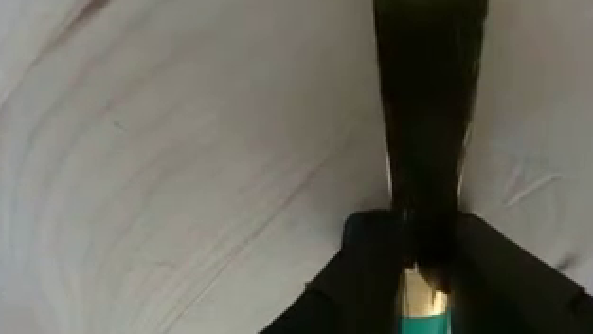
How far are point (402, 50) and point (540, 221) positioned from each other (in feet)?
0.116

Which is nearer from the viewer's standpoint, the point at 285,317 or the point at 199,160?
the point at 285,317

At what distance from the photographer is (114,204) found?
9.7cm

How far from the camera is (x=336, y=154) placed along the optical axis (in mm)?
90

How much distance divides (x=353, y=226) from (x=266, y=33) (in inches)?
1.29

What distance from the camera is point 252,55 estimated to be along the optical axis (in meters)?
0.085

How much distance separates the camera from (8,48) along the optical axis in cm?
8.8

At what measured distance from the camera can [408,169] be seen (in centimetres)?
8.8

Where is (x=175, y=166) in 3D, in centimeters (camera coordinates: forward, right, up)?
(9.3, -1.8, 0.0)

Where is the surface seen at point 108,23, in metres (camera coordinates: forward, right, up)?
(0.085, -0.025, 0.020)

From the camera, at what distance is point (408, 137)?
0.281ft

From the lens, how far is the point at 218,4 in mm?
83

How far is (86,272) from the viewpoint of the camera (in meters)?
0.102

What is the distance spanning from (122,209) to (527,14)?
0.066 meters

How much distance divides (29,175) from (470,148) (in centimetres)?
6.6

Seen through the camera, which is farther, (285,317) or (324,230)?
(324,230)

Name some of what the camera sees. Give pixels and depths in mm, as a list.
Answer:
- knife (431, 14): 79 mm
